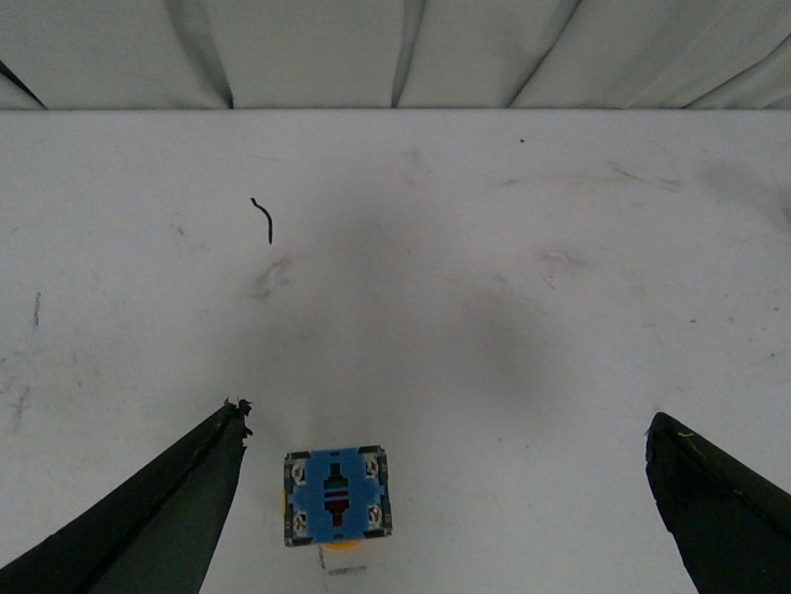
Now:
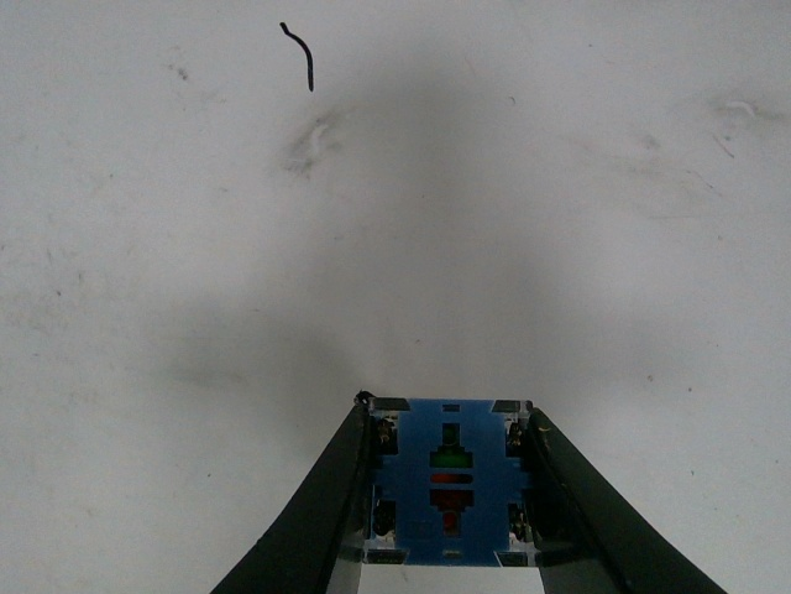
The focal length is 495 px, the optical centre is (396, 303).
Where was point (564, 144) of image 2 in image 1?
[442, 280]
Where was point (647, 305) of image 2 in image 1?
[497, 389]
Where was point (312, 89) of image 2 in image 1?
[271, 242]
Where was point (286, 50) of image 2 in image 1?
[254, 216]
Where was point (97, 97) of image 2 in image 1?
[117, 246]
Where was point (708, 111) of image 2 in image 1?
[538, 259]
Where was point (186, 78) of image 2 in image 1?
[182, 234]
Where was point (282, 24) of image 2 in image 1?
[252, 198]
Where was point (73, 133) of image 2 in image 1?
[99, 270]
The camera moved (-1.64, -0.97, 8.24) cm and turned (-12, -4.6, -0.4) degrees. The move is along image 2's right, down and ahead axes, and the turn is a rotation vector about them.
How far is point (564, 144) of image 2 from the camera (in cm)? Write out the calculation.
Same point in image 1: (442, 280)
Lens distortion: small
Without the rotation = (442, 280) rotated by (12, 4.6, 0.4) degrees = (485, 173)
Disparity in x = 485 − 564 = -79 px
Pixels from centre = 485 − 396 = 89 px
Depth = (focal length × move right − pixels from centre × move ahead) / disparity = (495 × (-1.64) − 89 × 8.24) / (-79) = (-811.8 − 733.36) / (-79) = -1545.16 / (-79) = 19.6 cm
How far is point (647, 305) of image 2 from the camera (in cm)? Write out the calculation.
Same point in image 1: (497, 389)
Lens distortion: small
Without the rotation = (497, 389) rotated by (12, 4.6, 0.4) degrees = (537, 286)
Disparity in x = 537 − 647 = -110 px
Pixels from centre = 537 − 396 = 141 px
Depth = (focal length × move right − pixels from centre × move ahead) / disparity = (495 × (-1.64) − 141 × 8.24) / (-110) = (-811.8 − 1161.84) / (-110) = -1973.64 / (-110) = 17.9 cm
